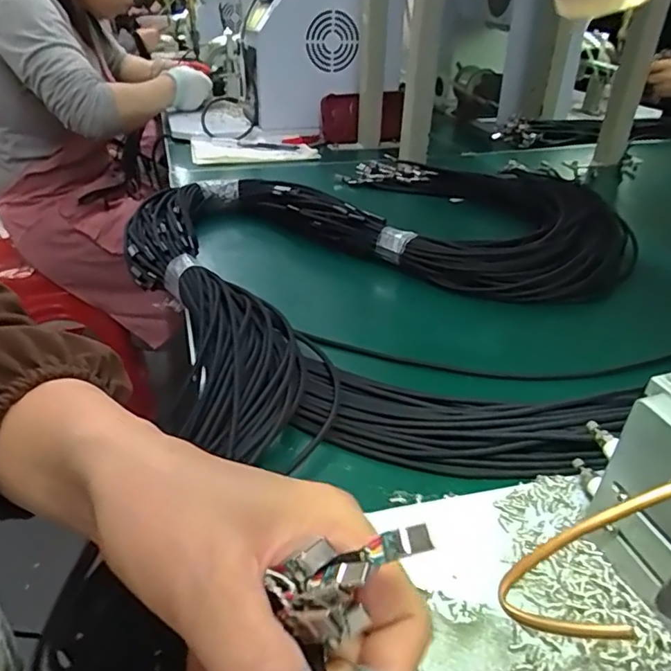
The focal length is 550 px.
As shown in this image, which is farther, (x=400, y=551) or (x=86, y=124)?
(x=86, y=124)

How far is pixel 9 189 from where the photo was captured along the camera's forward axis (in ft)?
3.322

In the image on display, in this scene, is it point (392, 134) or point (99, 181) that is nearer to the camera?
point (392, 134)

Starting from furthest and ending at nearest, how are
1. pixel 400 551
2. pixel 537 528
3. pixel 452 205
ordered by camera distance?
pixel 452 205, pixel 537 528, pixel 400 551

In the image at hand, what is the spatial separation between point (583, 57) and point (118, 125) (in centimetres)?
94.2

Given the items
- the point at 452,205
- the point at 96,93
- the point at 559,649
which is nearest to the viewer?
the point at 559,649

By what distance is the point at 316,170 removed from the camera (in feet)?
2.673

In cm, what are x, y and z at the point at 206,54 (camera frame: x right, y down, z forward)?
(-28.1, -61.3, 118.1)

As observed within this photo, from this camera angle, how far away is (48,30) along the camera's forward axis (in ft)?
2.850

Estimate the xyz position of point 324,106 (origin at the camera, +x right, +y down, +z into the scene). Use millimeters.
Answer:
(-19, -384, 914)

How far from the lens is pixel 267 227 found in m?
0.607

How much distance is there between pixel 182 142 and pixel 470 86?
0.578 metres

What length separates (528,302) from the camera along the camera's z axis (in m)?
0.495

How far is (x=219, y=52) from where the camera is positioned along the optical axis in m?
1.143

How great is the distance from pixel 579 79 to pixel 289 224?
994 mm

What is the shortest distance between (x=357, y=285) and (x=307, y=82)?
652 millimetres

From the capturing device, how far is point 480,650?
22.5 centimetres

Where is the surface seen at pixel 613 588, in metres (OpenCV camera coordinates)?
(0.121, 0.110, 0.245)

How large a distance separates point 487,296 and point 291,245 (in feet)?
0.717

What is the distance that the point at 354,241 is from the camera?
549mm

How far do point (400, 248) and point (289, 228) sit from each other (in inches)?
5.28

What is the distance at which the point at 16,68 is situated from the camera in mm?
880

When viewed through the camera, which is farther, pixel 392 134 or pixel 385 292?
pixel 392 134
